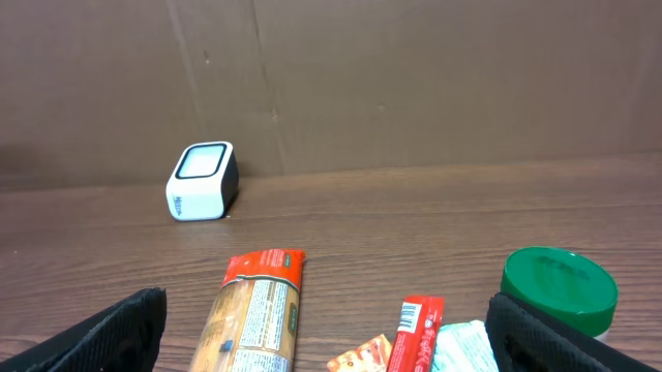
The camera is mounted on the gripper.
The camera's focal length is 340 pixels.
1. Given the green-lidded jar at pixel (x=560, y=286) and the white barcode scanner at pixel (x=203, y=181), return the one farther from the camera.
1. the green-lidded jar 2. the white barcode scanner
2
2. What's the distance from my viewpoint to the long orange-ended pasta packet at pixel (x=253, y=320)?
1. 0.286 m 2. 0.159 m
1
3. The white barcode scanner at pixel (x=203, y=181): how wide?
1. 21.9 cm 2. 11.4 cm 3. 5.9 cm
2
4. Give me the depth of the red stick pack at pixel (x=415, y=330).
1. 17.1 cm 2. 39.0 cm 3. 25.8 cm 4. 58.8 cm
3
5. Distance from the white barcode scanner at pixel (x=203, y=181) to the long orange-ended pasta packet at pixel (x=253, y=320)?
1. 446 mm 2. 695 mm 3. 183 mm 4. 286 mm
4
